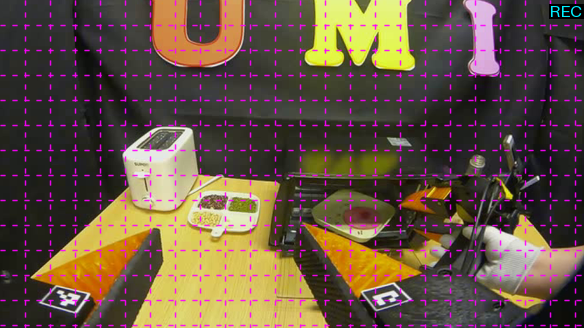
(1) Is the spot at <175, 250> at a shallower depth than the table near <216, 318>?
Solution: No.
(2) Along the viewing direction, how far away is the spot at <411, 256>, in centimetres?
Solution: Around 50.3 cm.
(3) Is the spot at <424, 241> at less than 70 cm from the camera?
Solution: Yes.
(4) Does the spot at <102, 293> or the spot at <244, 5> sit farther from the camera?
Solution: The spot at <244, 5>.
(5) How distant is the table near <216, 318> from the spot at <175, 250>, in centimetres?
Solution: Around 18.2 cm.
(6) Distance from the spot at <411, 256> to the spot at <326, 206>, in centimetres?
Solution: Around 22.2 cm.
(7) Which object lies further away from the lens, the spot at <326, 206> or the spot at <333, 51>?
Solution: The spot at <333, 51>.
